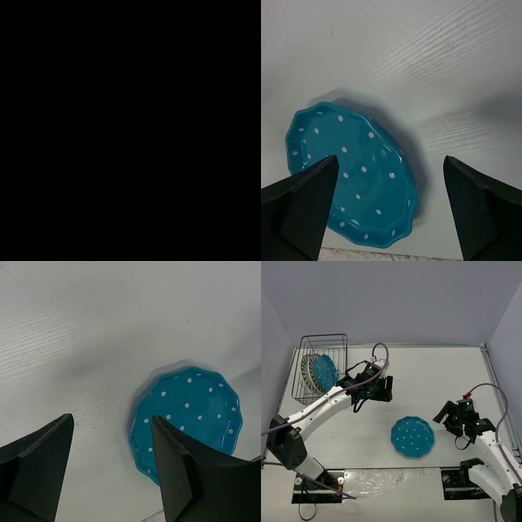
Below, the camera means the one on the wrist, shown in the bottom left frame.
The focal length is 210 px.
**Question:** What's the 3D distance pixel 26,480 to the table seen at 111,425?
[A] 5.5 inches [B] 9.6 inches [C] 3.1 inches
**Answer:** B

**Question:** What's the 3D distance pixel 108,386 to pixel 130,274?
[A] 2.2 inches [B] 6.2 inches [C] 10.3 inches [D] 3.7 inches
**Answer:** B

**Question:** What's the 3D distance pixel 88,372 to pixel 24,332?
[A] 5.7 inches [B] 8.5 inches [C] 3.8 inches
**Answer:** C

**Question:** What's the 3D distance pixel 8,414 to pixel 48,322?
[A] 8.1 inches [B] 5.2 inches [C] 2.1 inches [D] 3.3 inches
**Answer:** B

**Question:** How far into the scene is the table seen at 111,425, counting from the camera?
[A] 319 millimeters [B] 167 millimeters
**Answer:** A

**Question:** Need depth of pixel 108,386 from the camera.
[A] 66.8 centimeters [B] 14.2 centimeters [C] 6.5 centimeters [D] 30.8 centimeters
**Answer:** D

